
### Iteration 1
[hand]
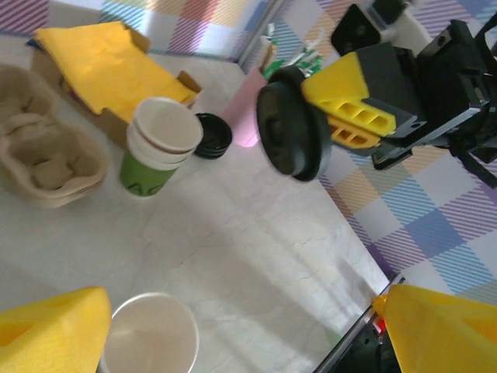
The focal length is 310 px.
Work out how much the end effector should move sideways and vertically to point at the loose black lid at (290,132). 0.03 meters right / 0.02 meters up
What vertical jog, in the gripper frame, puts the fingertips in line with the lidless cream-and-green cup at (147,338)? 0.25 meters down

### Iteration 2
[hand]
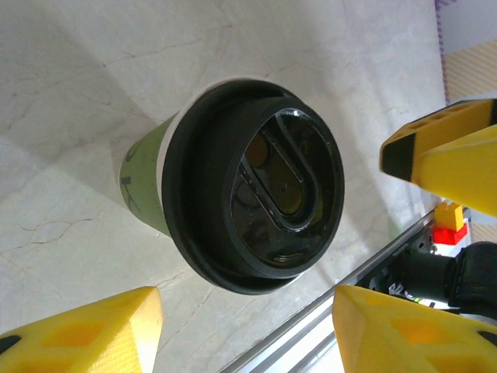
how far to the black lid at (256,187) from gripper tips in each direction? 0.00 meters right / 0.02 meters up / 0.04 meters forward

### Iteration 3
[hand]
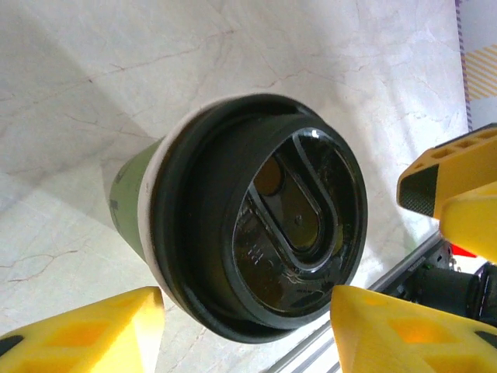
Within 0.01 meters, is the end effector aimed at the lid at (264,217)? No
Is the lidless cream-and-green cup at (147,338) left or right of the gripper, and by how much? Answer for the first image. 0.12 meters left

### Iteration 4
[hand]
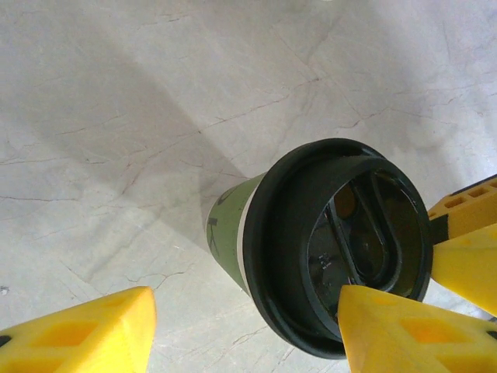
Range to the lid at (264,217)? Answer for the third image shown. 0.10 meters
